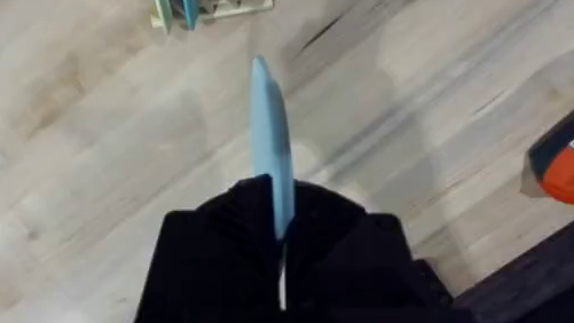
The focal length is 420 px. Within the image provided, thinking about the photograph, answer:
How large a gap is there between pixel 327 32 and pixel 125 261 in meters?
0.350

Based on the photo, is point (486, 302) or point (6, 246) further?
point (486, 302)

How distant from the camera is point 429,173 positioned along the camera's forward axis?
0.478 meters

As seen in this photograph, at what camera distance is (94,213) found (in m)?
0.481

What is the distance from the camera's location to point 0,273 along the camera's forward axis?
0.493 m

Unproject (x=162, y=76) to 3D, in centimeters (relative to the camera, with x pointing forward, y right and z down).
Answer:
(45.2, -13.6, -9.3)

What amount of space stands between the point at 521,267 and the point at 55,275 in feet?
4.810

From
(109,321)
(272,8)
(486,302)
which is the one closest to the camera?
(272,8)

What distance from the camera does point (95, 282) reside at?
49.8cm

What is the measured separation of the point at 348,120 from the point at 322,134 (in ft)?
0.107

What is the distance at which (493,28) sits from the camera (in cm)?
44.9

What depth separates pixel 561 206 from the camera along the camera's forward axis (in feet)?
1.604

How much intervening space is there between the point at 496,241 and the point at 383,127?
192 millimetres

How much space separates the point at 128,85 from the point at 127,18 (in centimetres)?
7.0

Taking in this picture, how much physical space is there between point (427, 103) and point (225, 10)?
0.239 meters

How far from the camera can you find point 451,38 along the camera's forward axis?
17.71 inches

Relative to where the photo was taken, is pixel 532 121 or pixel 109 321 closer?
pixel 532 121

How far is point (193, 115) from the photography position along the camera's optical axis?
0.461 meters

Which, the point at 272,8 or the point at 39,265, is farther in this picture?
the point at 39,265

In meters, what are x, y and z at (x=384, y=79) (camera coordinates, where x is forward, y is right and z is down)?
(0.457, 0.105, -0.089)

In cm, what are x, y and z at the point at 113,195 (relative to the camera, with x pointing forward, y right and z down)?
(47.7, -19.9, 3.9)

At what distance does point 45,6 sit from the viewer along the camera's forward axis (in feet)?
1.432

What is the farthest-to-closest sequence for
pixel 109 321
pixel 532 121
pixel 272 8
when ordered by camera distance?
pixel 109 321
pixel 532 121
pixel 272 8
